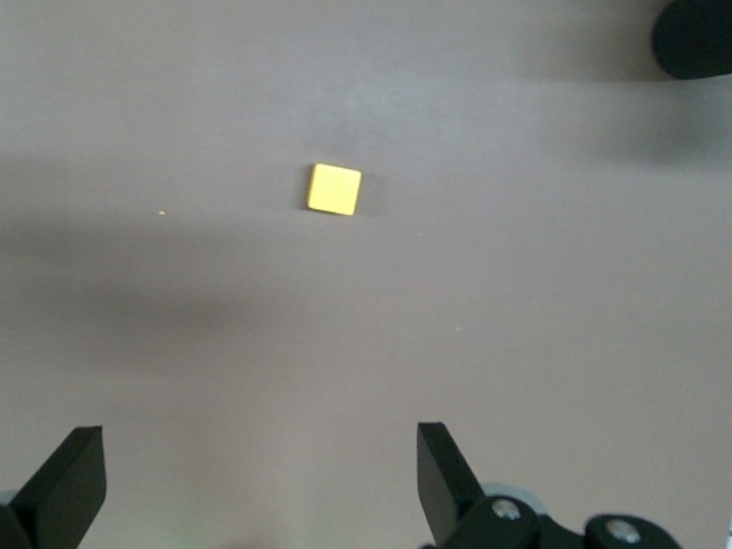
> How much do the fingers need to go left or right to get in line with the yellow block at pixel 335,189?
right: 5.7cm
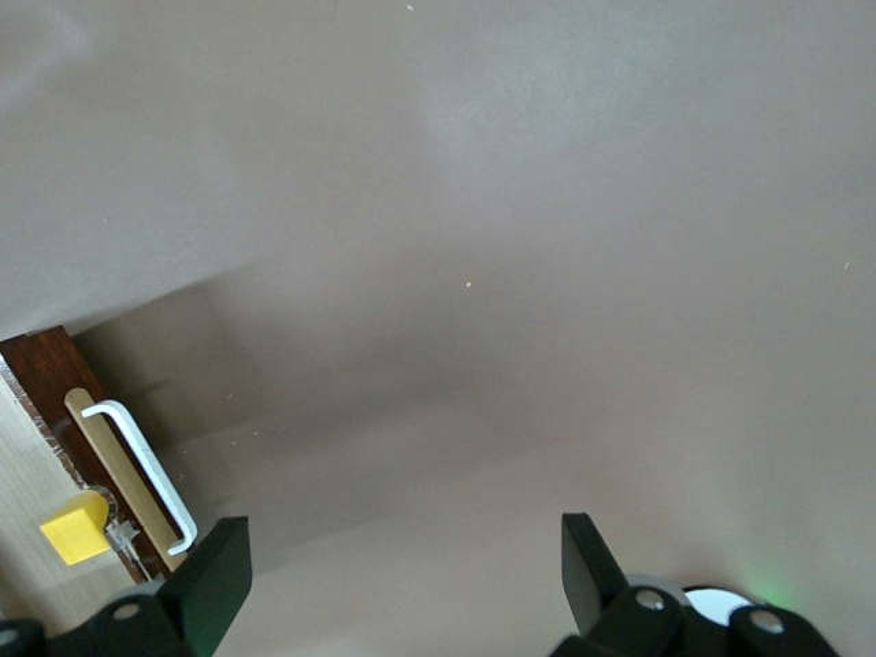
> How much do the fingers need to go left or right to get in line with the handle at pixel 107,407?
left: 29.1cm
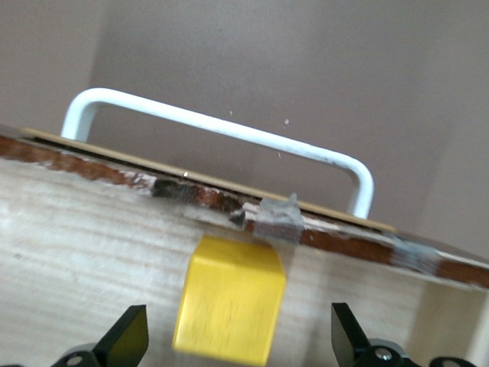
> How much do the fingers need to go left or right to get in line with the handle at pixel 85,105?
left: 7.9cm
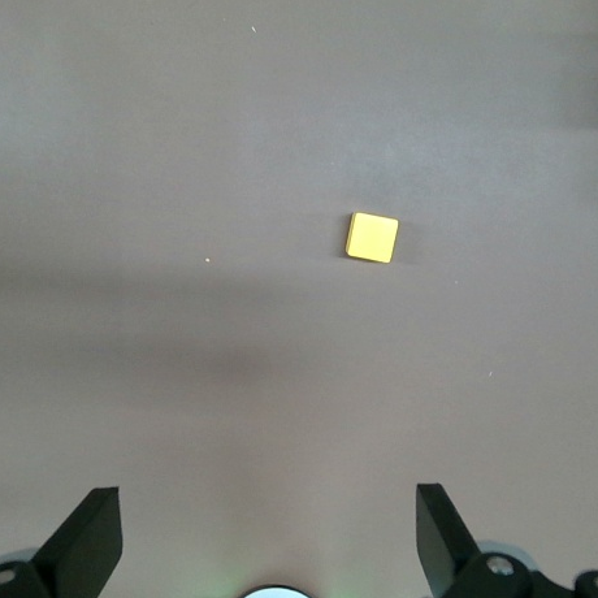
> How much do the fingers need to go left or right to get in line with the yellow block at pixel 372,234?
right: 9.4cm
